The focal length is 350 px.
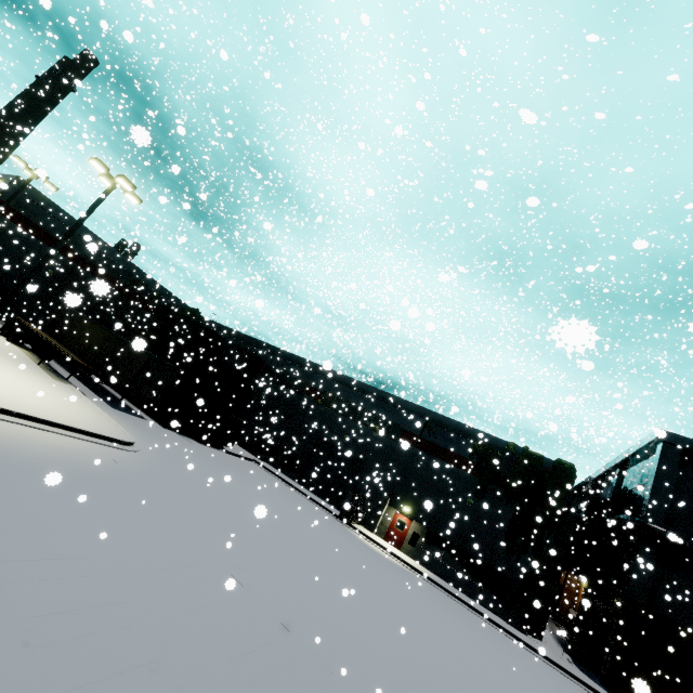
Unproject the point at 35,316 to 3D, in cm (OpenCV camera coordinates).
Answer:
(-2923, -280, 3253)

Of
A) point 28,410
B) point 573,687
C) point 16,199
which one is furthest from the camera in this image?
point 16,199

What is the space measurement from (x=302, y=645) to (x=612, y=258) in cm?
1368

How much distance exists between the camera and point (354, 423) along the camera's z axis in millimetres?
32094

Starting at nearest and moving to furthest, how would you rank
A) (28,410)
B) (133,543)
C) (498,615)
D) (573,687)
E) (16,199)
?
1. (133,543)
2. (28,410)
3. (573,687)
4. (498,615)
5. (16,199)

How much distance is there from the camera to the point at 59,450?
1139 cm

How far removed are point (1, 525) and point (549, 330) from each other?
12907mm

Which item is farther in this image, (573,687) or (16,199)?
(16,199)

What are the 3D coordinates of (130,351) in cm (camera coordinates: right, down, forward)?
(-1481, 33, 2375)

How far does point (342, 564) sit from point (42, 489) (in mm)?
12417

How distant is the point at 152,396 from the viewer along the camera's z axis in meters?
23.6

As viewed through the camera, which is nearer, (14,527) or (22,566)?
(22,566)

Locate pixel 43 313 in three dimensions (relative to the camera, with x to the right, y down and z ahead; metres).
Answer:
(-28.82, -3.15, 33.00)

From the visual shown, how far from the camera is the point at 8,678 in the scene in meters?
4.27

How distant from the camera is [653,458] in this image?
84.6 ft

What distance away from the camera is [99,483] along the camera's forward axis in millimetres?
10695

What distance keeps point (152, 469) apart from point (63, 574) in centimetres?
881

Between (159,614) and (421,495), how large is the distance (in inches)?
930

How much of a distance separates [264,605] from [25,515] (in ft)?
19.4

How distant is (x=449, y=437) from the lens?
28.6 metres

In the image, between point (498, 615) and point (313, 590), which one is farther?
point (498, 615)

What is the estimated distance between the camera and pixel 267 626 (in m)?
8.24

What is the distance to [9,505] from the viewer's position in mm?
7422
